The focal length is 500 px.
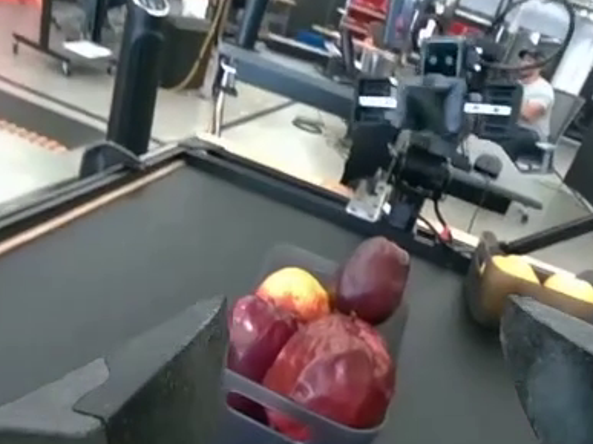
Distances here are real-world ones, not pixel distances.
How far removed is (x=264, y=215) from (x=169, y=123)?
3161 millimetres

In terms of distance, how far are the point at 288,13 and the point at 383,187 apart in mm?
4925

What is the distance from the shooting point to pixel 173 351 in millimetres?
78

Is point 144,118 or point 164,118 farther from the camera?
point 164,118

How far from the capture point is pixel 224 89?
1202 millimetres

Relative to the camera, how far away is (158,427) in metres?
0.072

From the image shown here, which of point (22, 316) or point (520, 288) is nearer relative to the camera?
point (22, 316)

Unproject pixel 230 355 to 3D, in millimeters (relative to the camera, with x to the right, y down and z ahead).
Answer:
(-44, 91, 337)

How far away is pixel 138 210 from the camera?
63.2 cm

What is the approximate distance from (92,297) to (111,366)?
41.7 centimetres

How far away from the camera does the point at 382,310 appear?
0.408 metres

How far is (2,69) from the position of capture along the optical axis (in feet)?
11.539

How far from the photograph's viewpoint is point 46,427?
0.058m

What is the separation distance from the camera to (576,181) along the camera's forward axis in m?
5.496

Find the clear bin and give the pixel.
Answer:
(273, 438)

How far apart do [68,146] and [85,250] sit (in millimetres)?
2519

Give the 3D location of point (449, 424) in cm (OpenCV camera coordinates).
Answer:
(14.1, 18.7, 44.4)

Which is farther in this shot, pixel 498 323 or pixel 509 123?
pixel 498 323
